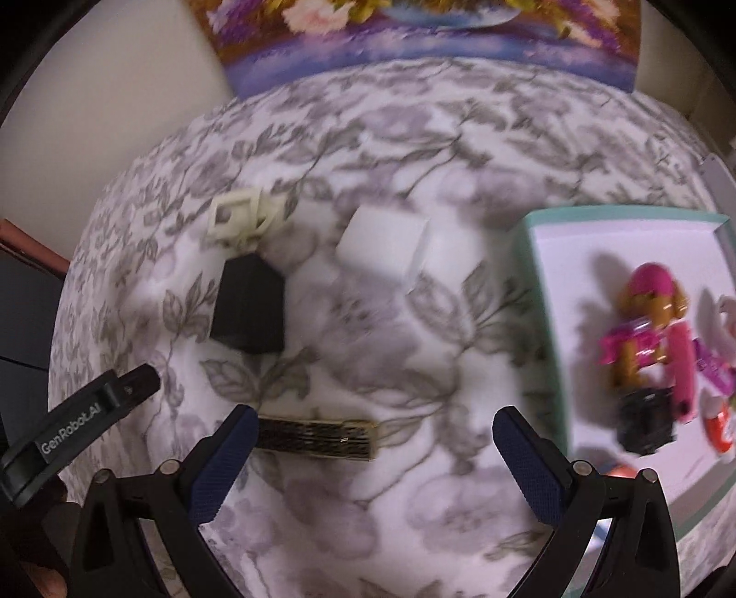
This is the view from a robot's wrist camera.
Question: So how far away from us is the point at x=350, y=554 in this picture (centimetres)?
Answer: 12.6

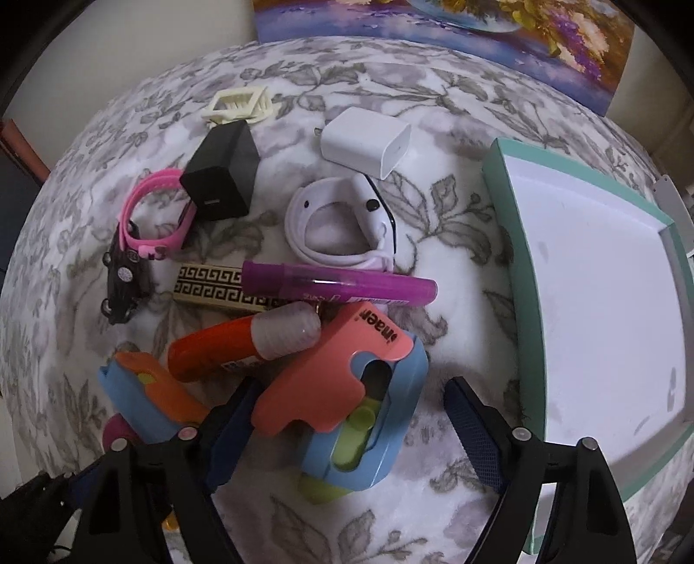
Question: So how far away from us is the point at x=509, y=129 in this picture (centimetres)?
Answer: 16.3

